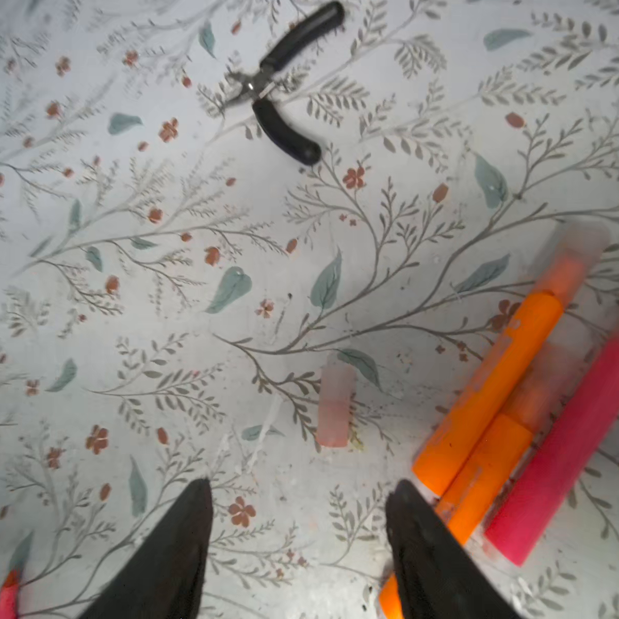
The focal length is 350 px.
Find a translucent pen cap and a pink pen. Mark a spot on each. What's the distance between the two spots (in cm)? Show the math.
Translucent pen cap: at (585, 239), depth ~ 15.0 cm
Pink pen: at (548, 478), depth ~ 13.7 cm
Offset across the image ~ 9.4 cm
Depth offset = 15.0 - 13.7 = 1.3 cm
Total distance = sqrt(offset across the image**2 + depth offset**2) = sqrt(9.4**2 + 1.3**2) = 9.5 cm
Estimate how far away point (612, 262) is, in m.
0.15
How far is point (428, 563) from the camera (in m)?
0.07
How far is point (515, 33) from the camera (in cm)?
18.8
